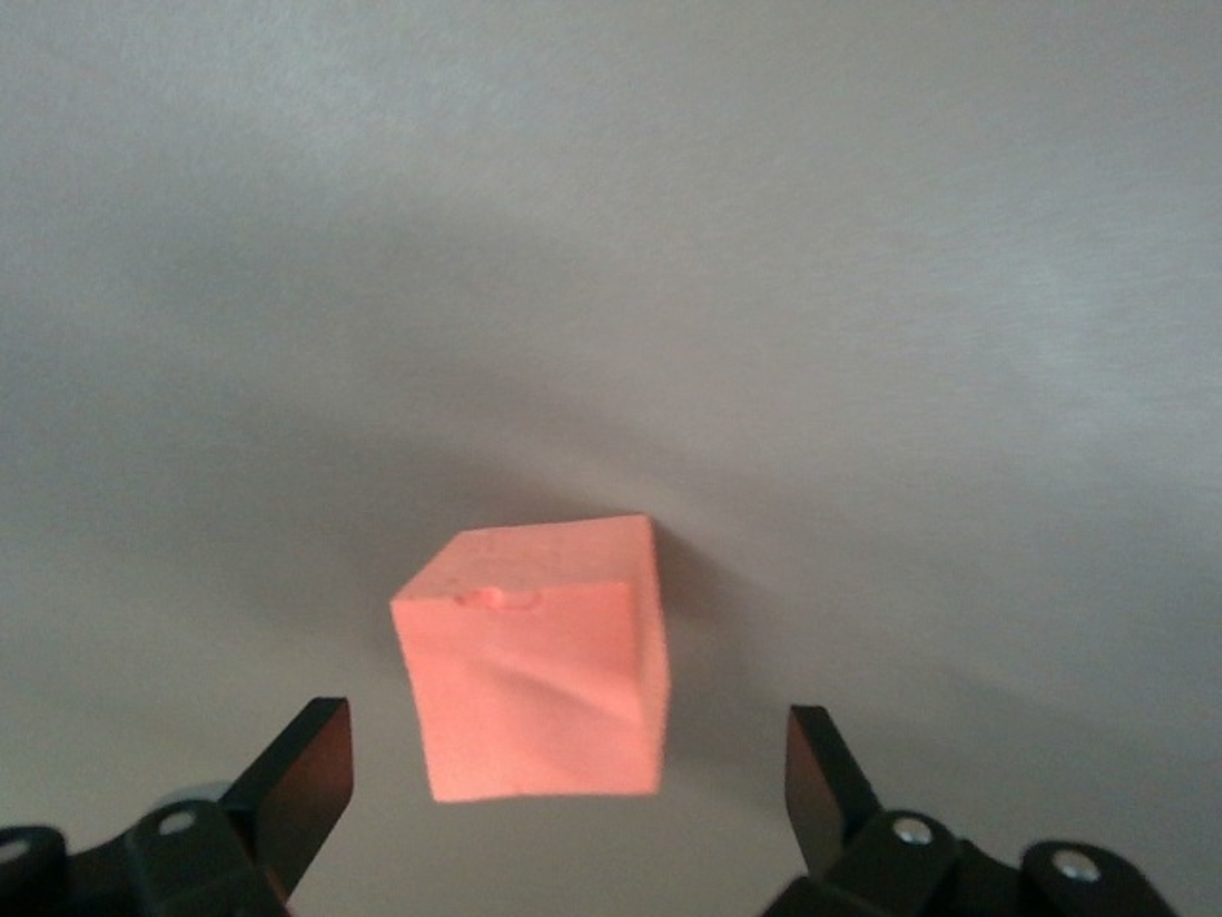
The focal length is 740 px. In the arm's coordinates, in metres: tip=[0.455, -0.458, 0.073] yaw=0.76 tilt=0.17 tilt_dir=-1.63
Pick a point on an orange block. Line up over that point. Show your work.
Orange block: at (531, 635)
Going straight down, the gripper lands at: (587, 693)
Offset right in the picture: about -0.014 m
Offset up in the picture: about 0.016 m
Picture right, in the arm's axes = (cos(yaw), sin(yaw)) = (cos(0.76), sin(0.76)) = (0.725, 0.689)
Picture up, in the arm's axes = (-sin(yaw), cos(yaw)) = (-0.689, 0.725)
Move = offset right * picture right + offset up * picture up = -0.014 * (0.725, 0.689) + 0.016 * (-0.689, 0.725) = (-0.021, 0.002) m
New position = tip + move = (0.455, -0.458) + (-0.021, 0.002) = (0.434, -0.456) m
Length of the move = sqrt((-0.021)^2 + 0.002^2) = 0.021 m
Already lined up (within 0.02 m)? 0.021 >= 0.02, so no
